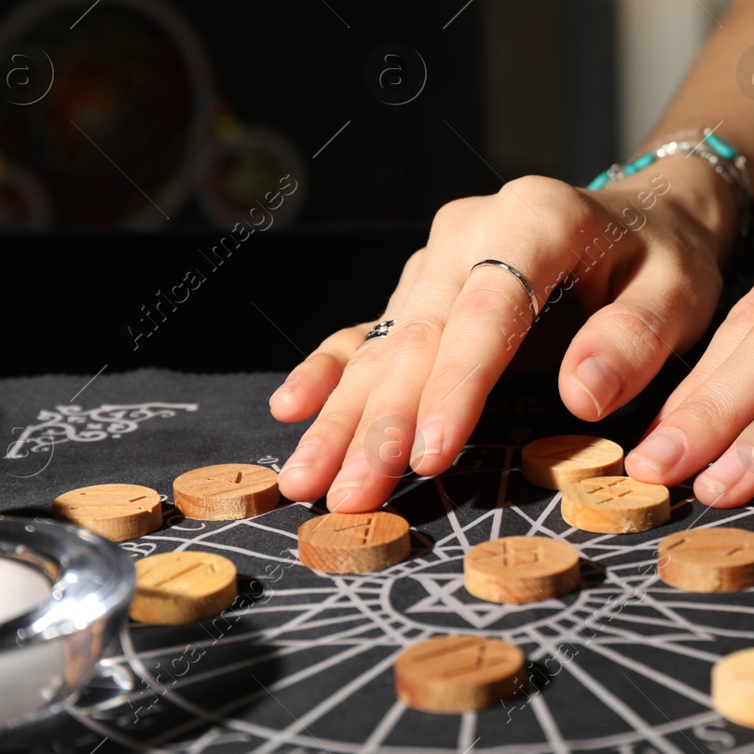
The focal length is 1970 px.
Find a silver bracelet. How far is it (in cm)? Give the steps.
Position in the image: (705, 153)
Opposite edges: (613, 165), (750, 184)
Apparent size = √((750 - 613)² + (184 - 165)²) = 138 px
True size ≈ 4.7 cm
Distance from the camera = focal length · true size / apparent size = 1970 · 4.7 / 138 = 67.1 cm
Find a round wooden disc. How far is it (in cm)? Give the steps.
Position in the image: (459, 673)
Opposite edges: (395, 680), (524, 667)
Apparent size = √((524 - 395)² + (680 - 667)²) = 130 px
True size ≈ 2.7 cm
Distance from the camera = focal length · true size / apparent size = 1970 · 2.7 / 130 = 40.9 cm
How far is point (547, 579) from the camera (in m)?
0.45
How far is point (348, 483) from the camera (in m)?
0.50
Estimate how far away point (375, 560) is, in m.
0.47
